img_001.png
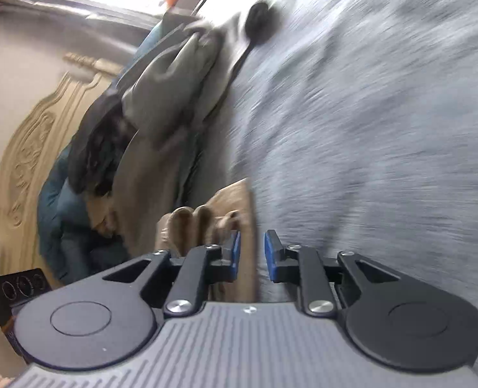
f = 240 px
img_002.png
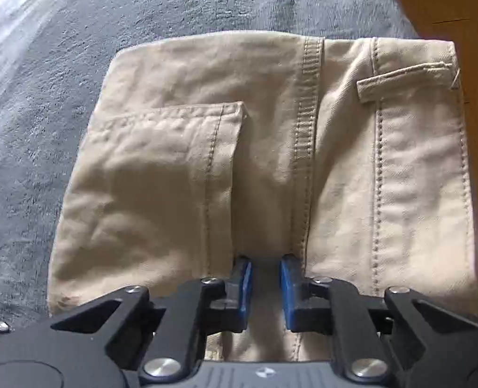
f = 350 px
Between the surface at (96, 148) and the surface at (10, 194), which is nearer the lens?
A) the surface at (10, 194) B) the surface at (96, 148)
B
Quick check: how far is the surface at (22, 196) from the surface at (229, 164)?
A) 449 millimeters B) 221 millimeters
B
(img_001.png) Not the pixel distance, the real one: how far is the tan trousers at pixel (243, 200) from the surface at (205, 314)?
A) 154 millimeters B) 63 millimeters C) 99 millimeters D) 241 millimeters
A
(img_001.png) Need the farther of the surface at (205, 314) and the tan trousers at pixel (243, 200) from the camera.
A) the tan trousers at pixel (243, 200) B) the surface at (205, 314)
A
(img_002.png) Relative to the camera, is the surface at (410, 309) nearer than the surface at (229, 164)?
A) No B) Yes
B
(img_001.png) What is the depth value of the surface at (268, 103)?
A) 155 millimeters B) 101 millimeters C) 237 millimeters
C
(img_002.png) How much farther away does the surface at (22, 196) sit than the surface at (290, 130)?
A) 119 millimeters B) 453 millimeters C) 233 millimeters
A
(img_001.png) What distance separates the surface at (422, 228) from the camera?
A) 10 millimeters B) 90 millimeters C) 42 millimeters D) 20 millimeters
B
